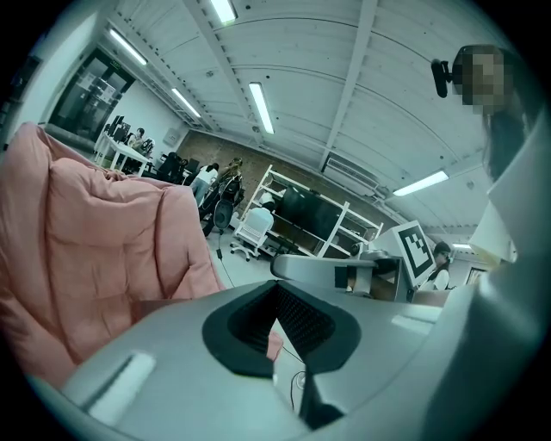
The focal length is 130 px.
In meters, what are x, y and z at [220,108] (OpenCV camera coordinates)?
(-1.595, -3.319, 3.052)

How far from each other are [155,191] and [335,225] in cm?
304.2

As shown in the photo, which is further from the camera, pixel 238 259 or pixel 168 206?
pixel 238 259

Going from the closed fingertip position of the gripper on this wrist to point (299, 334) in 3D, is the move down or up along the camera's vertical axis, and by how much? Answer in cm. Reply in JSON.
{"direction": "down", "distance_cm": 2.9}

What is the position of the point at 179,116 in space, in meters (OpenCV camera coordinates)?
(-3.824, -4.167, 3.749)

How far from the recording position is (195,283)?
1.243 feet

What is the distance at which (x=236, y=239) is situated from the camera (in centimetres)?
308.2

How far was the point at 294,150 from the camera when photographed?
11.986 ft

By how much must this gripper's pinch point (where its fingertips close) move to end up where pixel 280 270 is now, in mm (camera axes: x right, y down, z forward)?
(-2, -7, 6)

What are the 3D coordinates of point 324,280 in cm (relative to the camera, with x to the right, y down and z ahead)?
(4.8, 5.9, 11.5)

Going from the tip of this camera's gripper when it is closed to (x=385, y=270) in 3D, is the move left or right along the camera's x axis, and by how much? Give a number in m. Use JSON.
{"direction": "right", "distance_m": 0.115}

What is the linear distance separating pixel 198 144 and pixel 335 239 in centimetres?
615.5

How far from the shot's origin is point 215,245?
227.1 cm

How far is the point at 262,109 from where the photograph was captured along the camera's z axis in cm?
205.4

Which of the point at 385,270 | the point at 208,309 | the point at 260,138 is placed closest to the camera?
the point at 208,309

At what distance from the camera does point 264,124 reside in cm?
248.6

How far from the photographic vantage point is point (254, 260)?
2.549 m

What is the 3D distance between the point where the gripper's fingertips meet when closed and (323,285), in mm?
41

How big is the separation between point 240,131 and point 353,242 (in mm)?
5033

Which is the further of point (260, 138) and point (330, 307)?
point (260, 138)

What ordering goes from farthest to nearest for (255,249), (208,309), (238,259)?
(255,249)
(238,259)
(208,309)

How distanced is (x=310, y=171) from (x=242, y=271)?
3.286m

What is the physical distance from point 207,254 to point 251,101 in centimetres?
345.4

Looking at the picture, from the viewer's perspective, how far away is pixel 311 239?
3.350 meters

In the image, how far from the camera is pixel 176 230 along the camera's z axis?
0.407 meters

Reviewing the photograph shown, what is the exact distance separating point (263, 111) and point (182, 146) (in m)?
4.852
